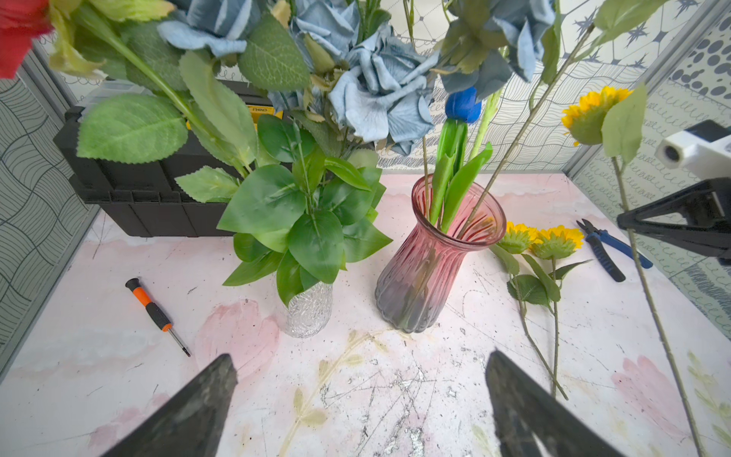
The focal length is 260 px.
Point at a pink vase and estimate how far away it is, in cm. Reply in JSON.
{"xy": [417, 277], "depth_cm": 30.9}
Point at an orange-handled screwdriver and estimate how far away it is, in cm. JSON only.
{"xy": [156, 313], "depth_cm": 34.9}
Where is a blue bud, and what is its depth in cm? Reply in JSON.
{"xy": [463, 108], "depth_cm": 23.5}
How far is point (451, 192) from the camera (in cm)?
26.7
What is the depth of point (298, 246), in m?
0.194
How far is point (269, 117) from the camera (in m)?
0.202
